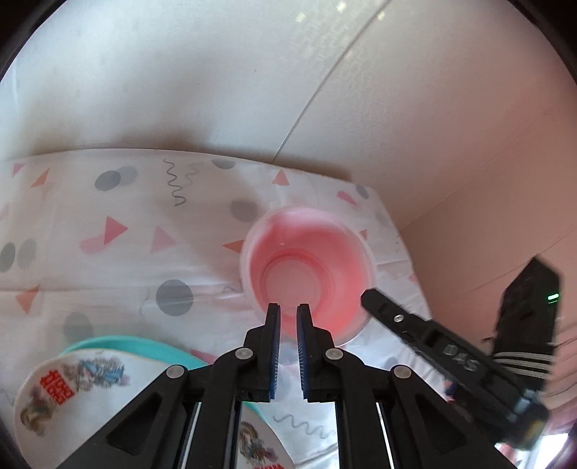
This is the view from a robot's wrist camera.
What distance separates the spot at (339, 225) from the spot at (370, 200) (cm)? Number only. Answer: 21.4
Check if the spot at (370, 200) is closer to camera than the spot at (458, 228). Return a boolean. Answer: true
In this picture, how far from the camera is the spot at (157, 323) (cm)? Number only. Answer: 14.2
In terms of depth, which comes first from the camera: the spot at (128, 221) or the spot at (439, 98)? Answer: spot at (128, 221)
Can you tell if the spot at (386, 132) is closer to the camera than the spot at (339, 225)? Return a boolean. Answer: false
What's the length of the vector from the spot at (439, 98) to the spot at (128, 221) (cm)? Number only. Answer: 48.2
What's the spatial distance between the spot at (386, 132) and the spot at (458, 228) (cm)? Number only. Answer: 57.0
